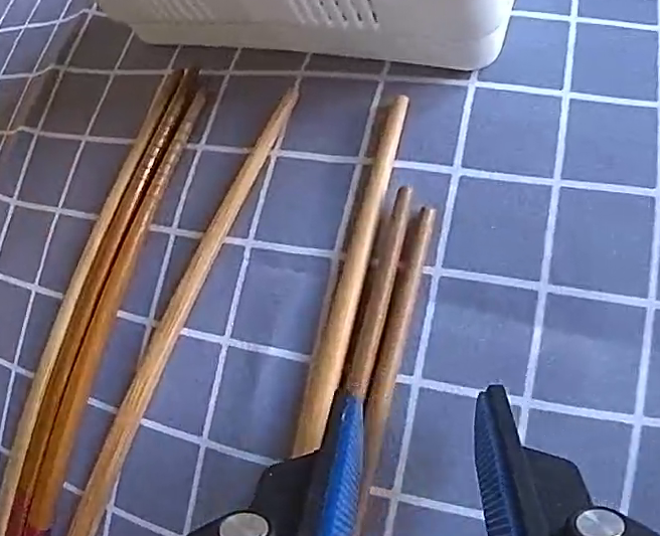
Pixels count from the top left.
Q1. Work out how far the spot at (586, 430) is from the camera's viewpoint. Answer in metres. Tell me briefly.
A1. The distance between the lens and the spot at (586, 430) is 0.126 metres.

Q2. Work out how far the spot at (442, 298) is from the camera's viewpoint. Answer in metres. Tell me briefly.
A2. The distance between the lens and the spot at (442, 298) is 0.147 metres.

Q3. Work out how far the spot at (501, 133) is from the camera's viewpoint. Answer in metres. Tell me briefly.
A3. The distance between the lens and the spot at (501, 133) is 0.155 metres.

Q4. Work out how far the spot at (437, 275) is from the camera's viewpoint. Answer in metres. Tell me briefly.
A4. The distance between the lens and the spot at (437, 275) is 0.149 metres.

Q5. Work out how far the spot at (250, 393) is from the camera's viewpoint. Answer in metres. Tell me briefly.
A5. The distance between the lens and the spot at (250, 393) is 0.156 metres.

